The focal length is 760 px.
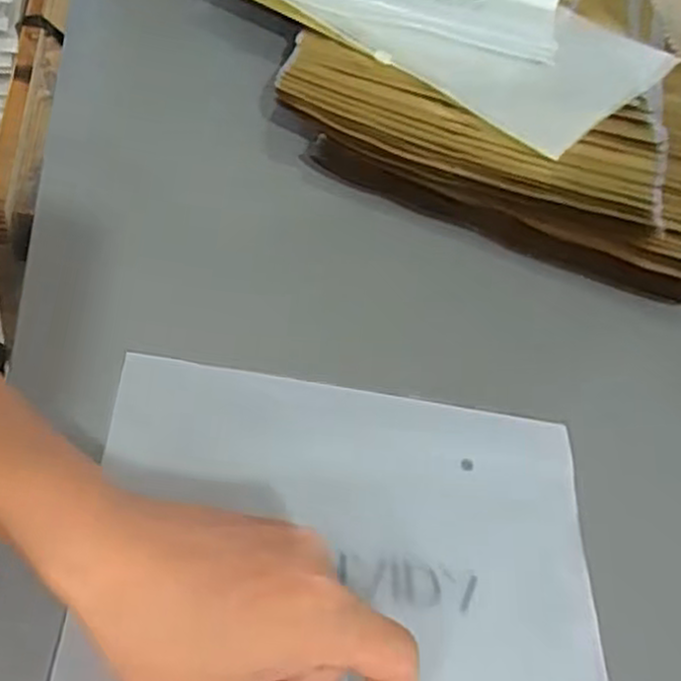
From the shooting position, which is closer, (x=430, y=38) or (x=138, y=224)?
(x=138, y=224)

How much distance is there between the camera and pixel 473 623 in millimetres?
370

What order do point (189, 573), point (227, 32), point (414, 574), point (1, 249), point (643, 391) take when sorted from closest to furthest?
point (189, 573) → point (414, 574) → point (1, 249) → point (643, 391) → point (227, 32)

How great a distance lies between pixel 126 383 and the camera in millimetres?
374

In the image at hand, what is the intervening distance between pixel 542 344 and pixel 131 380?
26.0cm

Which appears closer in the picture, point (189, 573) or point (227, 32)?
point (189, 573)

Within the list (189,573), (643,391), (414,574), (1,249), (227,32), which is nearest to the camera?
(189,573)

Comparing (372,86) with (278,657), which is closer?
(278,657)

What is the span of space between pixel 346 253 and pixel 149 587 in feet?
0.92

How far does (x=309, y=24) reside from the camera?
54.3 centimetres

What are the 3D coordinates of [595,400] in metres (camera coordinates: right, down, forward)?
(0.147, 0.031, 0.508)

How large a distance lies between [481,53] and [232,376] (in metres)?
0.30

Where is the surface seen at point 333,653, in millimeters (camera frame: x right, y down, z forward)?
(-5, 107, 289)

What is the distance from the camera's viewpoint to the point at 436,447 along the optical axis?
16.14 inches

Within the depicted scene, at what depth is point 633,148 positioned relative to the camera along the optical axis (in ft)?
1.68

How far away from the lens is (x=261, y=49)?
0.56 metres

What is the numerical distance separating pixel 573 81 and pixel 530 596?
0.34m

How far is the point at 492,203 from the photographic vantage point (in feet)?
1.62

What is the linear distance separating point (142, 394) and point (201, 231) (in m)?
0.15

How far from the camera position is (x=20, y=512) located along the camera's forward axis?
0.27m

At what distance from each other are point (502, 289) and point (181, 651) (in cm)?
31.0

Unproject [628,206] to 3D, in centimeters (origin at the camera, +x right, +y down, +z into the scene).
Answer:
(16.6, -8.3, 49.0)

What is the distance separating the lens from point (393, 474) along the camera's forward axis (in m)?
0.40
